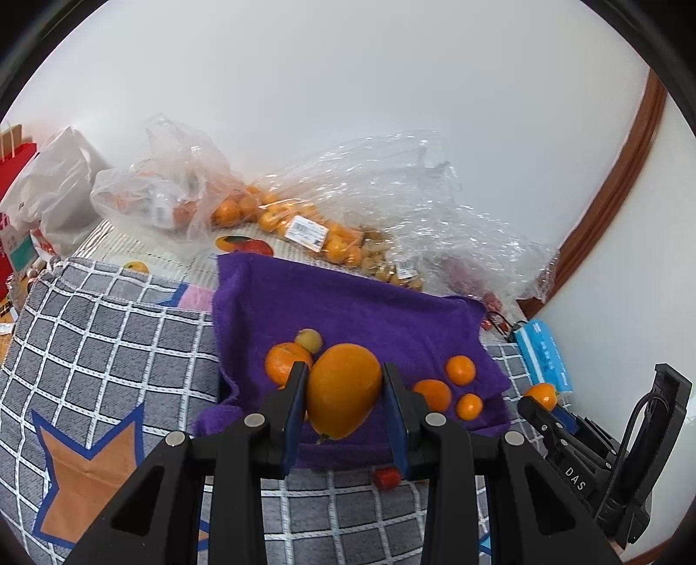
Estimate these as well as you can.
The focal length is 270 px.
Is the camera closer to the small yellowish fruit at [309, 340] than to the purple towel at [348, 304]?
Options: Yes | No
Yes
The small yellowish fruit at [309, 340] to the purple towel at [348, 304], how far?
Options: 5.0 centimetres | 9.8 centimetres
9.8 centimetres
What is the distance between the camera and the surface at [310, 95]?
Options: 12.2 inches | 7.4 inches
12.2 inches
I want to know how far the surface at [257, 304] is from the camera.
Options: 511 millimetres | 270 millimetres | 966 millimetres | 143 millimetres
270 millimetres
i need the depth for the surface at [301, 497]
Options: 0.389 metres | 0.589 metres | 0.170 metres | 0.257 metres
0.170 metres
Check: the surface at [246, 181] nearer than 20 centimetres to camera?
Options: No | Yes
No
